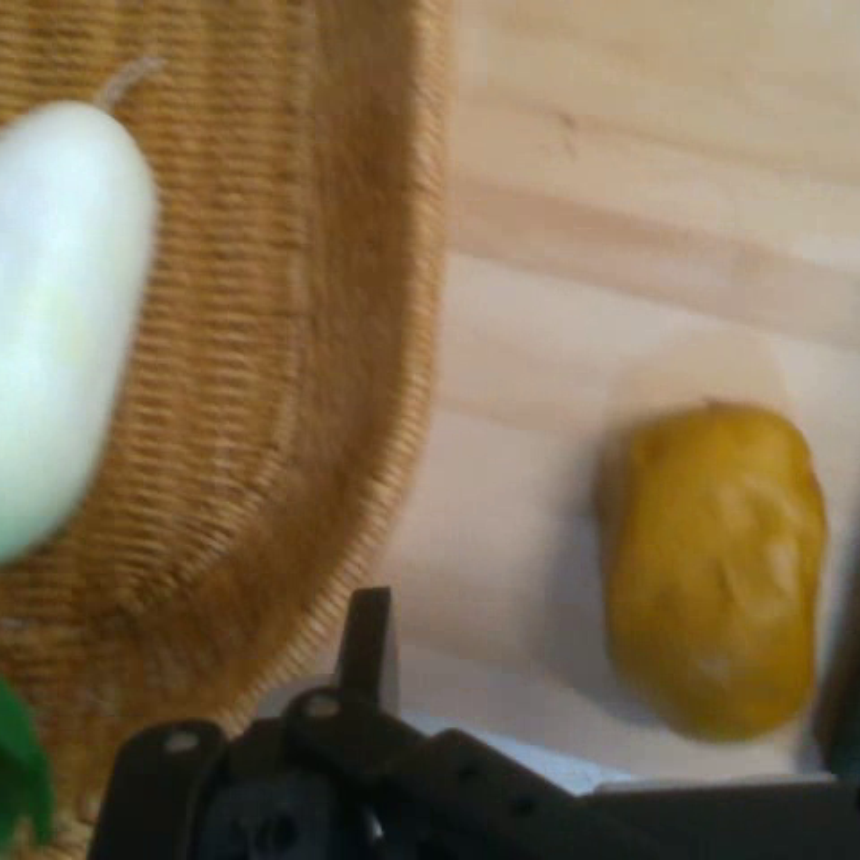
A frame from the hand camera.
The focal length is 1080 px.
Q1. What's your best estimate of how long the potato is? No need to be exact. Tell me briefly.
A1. I make the potato about 9 cm.

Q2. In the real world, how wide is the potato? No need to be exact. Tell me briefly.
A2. About 6 cm.

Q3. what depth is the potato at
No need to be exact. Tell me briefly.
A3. About 27 cm.

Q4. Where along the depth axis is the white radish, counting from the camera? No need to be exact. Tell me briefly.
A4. Depth: 27 cm.

